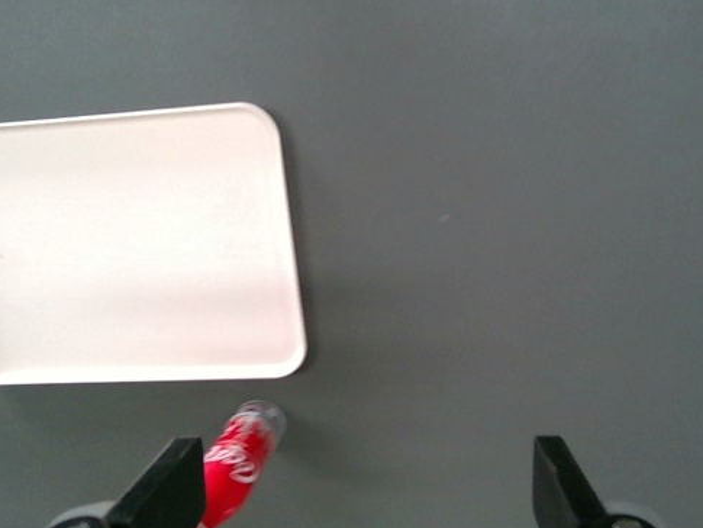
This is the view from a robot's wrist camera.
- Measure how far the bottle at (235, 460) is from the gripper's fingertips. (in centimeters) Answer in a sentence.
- From the fingertips, the distance to the bottle at (235, 460) comes to 37.0 cm.
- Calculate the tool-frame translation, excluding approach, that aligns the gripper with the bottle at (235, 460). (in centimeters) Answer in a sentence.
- The alignment correction needed for the bottle at (235, 460) in the end effector's frame is 13.2 cm left and 16.4 cm down.
